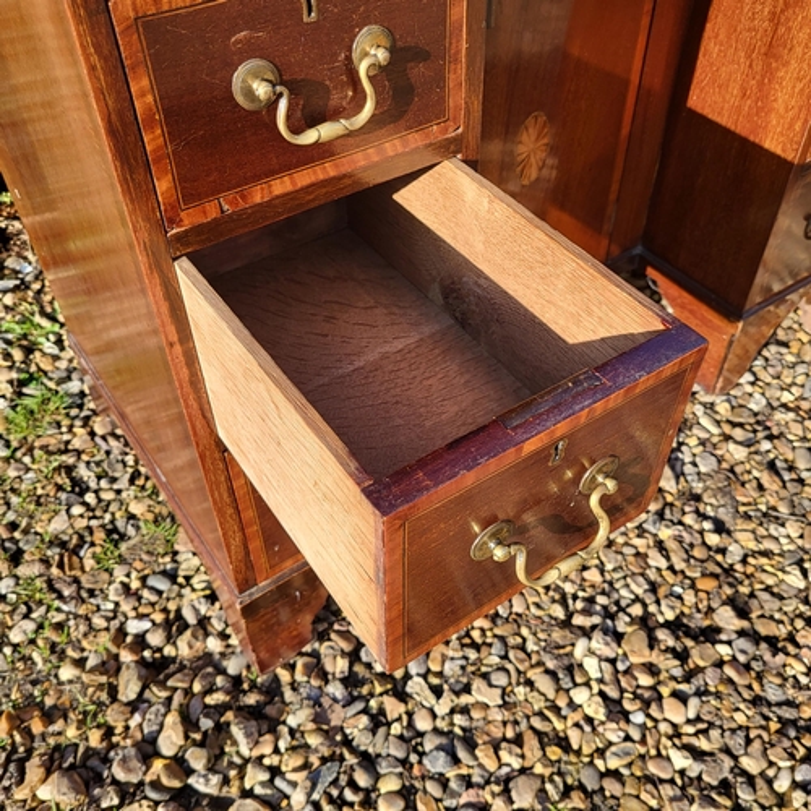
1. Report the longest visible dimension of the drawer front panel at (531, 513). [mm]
244 mm
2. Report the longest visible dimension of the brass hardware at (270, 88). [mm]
100 mm
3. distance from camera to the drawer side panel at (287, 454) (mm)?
952 mm
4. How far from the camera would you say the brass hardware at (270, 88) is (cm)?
91.5 cm
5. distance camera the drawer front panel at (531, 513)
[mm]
957 mm
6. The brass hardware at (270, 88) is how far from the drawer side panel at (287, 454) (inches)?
9.6 in
